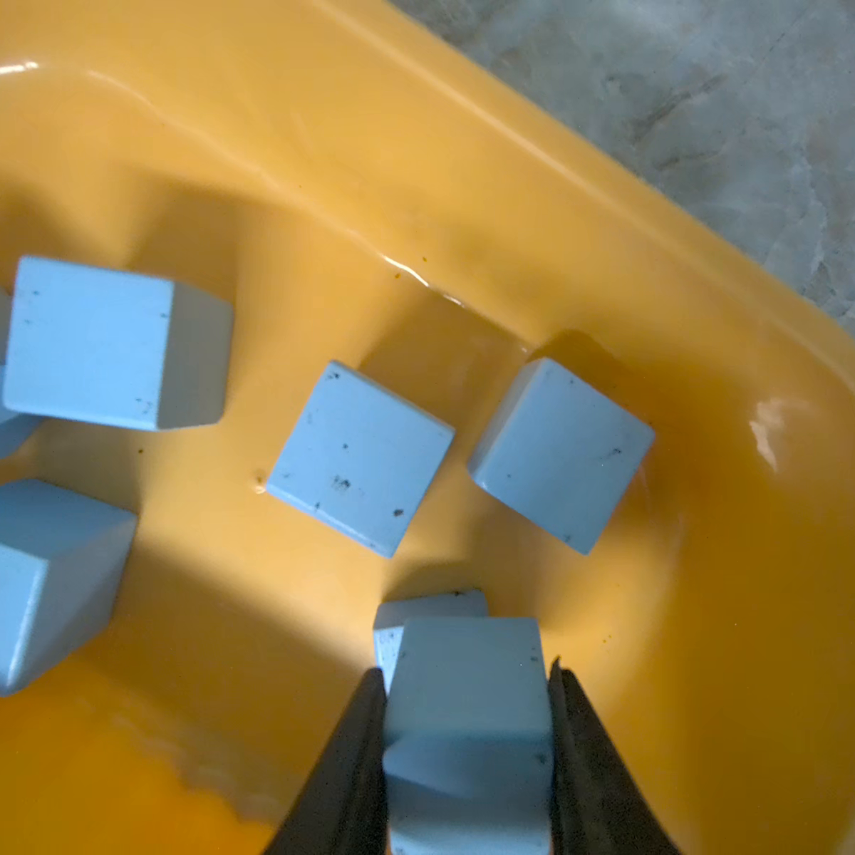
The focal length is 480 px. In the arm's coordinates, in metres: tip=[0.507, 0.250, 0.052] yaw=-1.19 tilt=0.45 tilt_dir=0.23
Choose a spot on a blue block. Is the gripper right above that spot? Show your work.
Blue block: at (470, 710)
Going straight down, the gripper lands at: (464, 696)
Error right in the image ≈ 0.000 m
Error up in the image ≈ 0.006 m (measured parallel to the ground, though from here the point appears below the landing spot)
Image right, in the arm's axes = (cos(yaw), sin(yaw)) = (cos(-1.19), sin(-1.19)) = (0.372, -0.928)
Image up, in the arm's axes = (-sin(yaw), cos(yaw)) = (0.928, 0.372)
Move = error right × image right + error up × image up = 0.000 × (0.372, -0.928) + 0.006 × (0.928, 0.372) = (0.006, 0.002) m
New position = tip + move = (0.507, 0.250) + (0.006, 0.002) = (0.513, 0.252) m
Distance to move = √(0.006² + 0.002²) = 0.006 m
Lined up (within 0.02 m)? 0.006 < 0.02, so yes
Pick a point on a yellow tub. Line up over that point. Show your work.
Yellow tub: at (801, 332)
Going straight down, the gripper lands at: (464, 696)
Error right in the image ≈ 0.048 m
Error up in the image ≈ 0.065 m
Image right, in the arm's axes = (cos(yaw), sin(yaw)) = (cos(-1.19), sin(-1.19)) = (0.372, -0.928)
Image up, in the arm's axes = (-sin(yaw), cos(yaw)) = (0.928, 0.372)
Move = error right × image right + error up × image up = 0.048 × (0.372, -0.928) + 0.065 × (0.928, 0.372) = (0.078, -0.020) m
New position = tip + move = (0.507, 0.250) + (0.078, -0.020) = (0.585, 0.230) m
Distance to move = √(0.078² + (-0.020)²) = 0.081 m
Lined up to begin with (within 0.02 m)? 0.081 ≥ 0.02, so no
